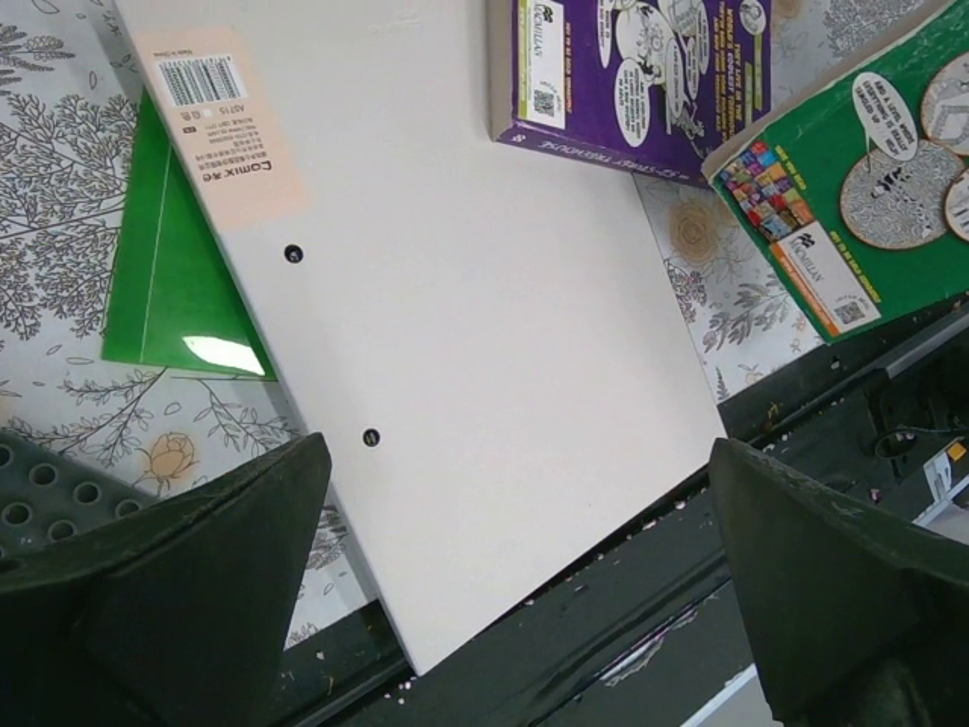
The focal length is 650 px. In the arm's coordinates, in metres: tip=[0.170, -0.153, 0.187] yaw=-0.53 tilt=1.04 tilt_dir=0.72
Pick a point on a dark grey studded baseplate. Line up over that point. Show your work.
Dark grey studded baseplate: at (24, 499)
Spot straight below the gripper: (355, 439)
Gap right in the picture ≈ -0.121 m
Gap up in the picture ≈ -0.022 m
Picture right, in the arm's axes = (cos(yaw), sin(yaw)) = (cos(-0.53), sin(-0.53)) = (0.863, -0.506)
Picture up, in the arm's axes = (-sin(yaw), cos(yaw)) = (0.506, 0.863)
Move = gap right × picture right + gap up × picture up = -0.121 × (0.863, -0.506) + (-0.022) × (0.506, 0.863) = (-0.116, 0.042) m
New position = tip + move = (0.170, -0.153) + (-0.116, 0.042) = (0.054, -0.111) m
Length of the move = √((-0.116)² + 0.042²) = 0.123 m
Lined up before moving (within 0.02 m)? 0.123 ≥ 0.02, so no
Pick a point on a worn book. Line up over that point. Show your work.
Worn book: at (965, 152)
Spot straight below the gripper: (355, 439)
Gap right in the picture ≈ 0.239 m
Gap up in the picture ≈ 0.130 m
Picture right, in the arm's axes = (cos(yaw), sin(yaw)) = (cos(-0.53), sin(-0.53)) = (0.863, -0.506)
Picture up, in the arm's axes = (-sin(yaw), cos(yaw)) = (0.506, 0.863)
Move = gap right × picture right + gap up × picture up = 0.239 × (0.863, -0.506) + 0.130 × (0.506, 0.863) = (0.272, -0.009) m
New position = tip + move = (0.170, -0.153) + (0.272, -0.009) = (0.442, -0.162) m
Length of the move = √(0.272² + (-0.009)²) = 0.272 m
Lined up before moving (within 0.02 m)? 0.272 ≥ 0.02, so no
